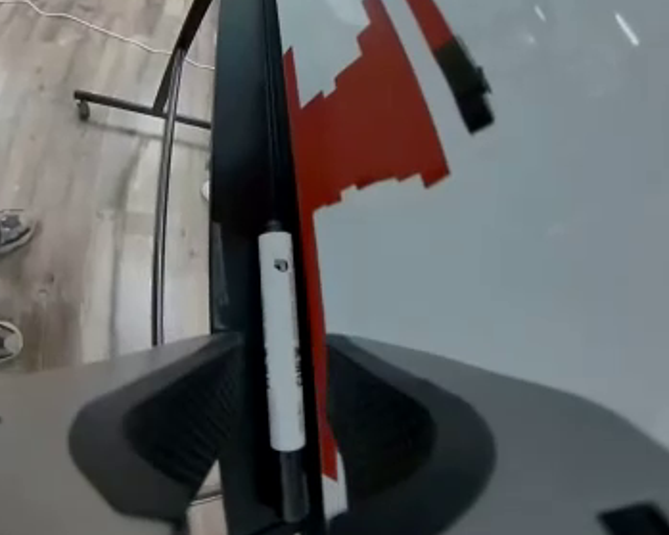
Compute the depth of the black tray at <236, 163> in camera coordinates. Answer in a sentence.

The camera is separated from the black tray at <236, 163> by 0.141 m.

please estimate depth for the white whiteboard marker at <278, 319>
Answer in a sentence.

In camera coordinates, the white whiteboard marker at <278, 319> has a depth of 0.136 m.

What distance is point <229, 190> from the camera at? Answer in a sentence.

Relative to the camera, point <229, 190> sits at a depth of 0.136 m.

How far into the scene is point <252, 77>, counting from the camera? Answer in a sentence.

Point <252, 77> has a depth from the camera of 0.158 m.

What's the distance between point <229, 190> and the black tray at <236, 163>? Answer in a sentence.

The real-world distance between point <229, 190> and the black tray at <236, 163> is approximately 0.017 m.

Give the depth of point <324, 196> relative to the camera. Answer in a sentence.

From the viewpoint of this photo, point <324, 196> is 0.140 m away.

